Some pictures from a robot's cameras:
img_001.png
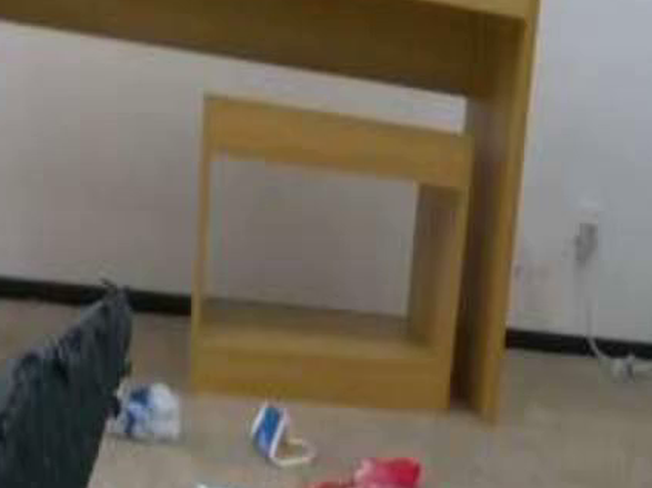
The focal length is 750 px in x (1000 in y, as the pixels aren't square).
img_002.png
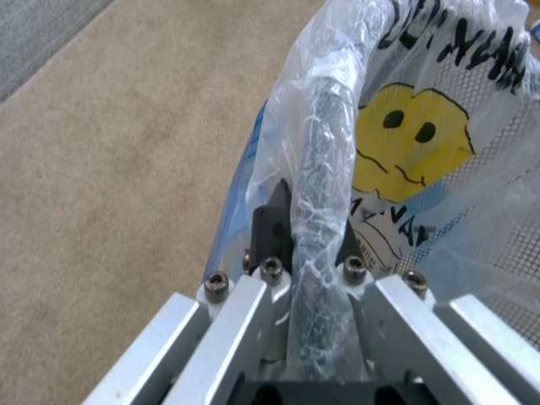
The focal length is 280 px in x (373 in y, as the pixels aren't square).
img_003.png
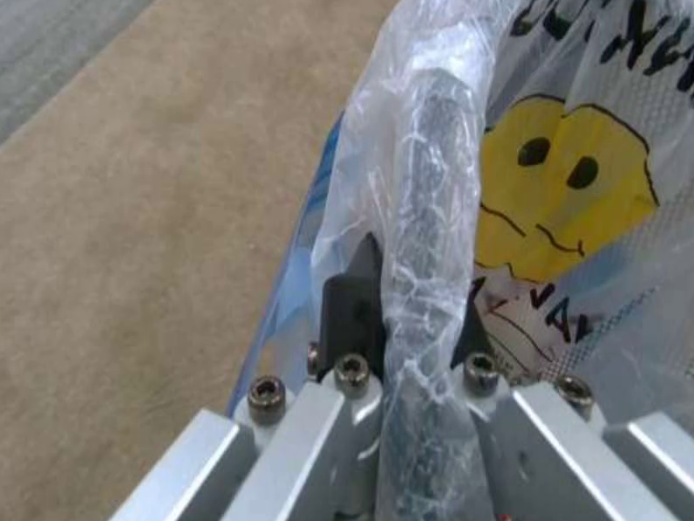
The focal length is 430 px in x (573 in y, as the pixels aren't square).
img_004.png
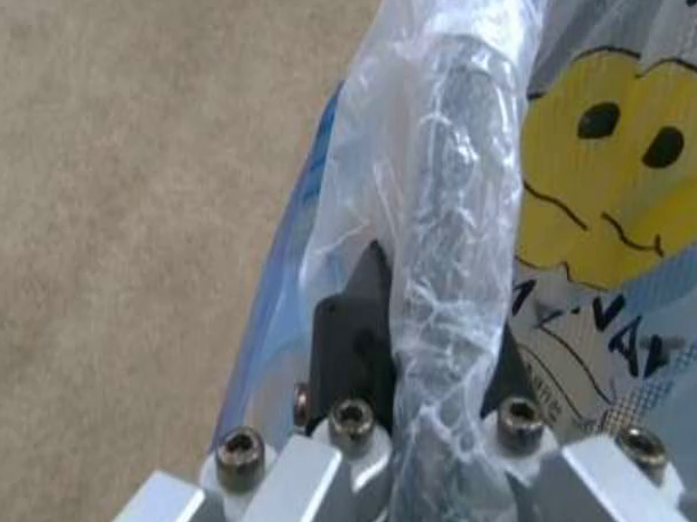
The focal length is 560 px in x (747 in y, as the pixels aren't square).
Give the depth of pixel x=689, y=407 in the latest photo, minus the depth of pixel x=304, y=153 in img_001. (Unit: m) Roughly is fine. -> -1.4 meters
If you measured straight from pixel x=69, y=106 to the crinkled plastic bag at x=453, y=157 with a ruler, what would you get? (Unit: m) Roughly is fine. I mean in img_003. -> approx. 0.7 meters
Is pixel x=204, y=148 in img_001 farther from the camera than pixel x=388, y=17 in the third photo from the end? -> yes
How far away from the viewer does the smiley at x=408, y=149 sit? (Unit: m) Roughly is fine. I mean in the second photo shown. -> approx. 0.2 meters
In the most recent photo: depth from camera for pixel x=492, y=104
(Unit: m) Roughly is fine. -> approx. 0.1 meters
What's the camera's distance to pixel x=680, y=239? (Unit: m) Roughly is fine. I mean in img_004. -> approx. 0.2 meters
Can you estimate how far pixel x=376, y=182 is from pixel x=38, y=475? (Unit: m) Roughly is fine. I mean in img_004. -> approx. 0.4 meters
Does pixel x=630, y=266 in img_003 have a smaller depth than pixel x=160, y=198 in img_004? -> yes
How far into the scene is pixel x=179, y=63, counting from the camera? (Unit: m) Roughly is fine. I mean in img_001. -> approx. 2.1 meters
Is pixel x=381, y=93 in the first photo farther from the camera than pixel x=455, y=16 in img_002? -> yes
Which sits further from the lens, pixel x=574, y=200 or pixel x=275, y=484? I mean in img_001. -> pixel x=574, y=200
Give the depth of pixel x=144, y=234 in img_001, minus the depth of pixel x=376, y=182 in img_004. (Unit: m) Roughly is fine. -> 2.0 meters
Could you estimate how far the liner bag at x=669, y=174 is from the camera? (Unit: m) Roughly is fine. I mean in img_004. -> approx. 0.2 meters
